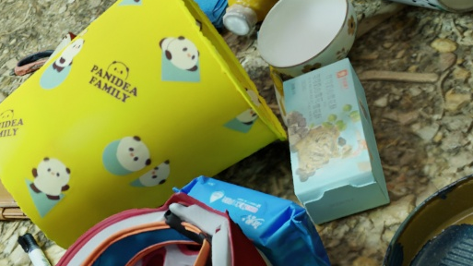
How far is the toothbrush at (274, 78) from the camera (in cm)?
98.2
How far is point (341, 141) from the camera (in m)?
0.811
